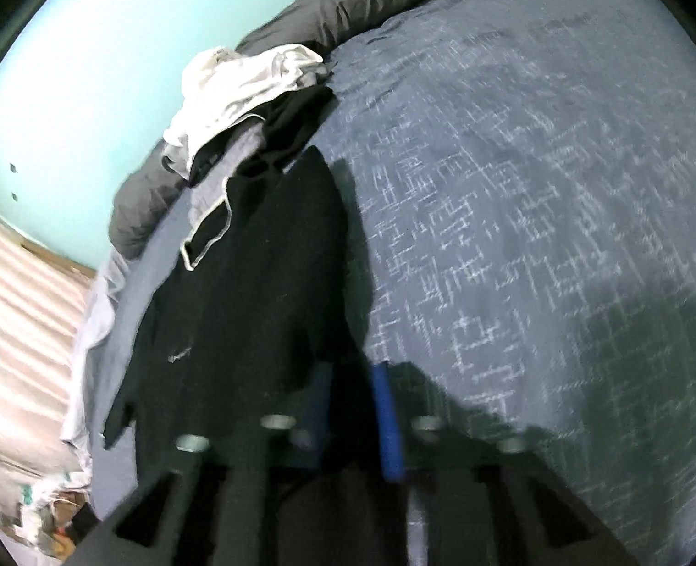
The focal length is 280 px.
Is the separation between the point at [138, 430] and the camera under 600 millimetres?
Yes.

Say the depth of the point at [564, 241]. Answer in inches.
3.6

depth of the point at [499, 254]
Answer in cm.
11.1

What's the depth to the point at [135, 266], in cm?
96.1

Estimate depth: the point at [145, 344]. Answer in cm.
36.7

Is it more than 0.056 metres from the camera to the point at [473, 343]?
Yes.

